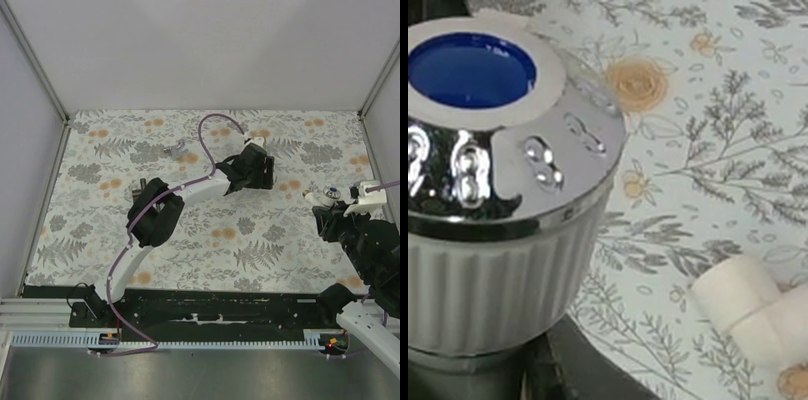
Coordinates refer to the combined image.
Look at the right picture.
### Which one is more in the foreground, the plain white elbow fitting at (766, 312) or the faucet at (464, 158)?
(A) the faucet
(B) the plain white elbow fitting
A

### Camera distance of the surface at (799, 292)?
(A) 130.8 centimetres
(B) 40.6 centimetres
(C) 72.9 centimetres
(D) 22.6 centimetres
B

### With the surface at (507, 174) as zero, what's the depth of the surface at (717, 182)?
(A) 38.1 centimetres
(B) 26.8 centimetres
A

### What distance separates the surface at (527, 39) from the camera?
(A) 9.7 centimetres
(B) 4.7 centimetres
A

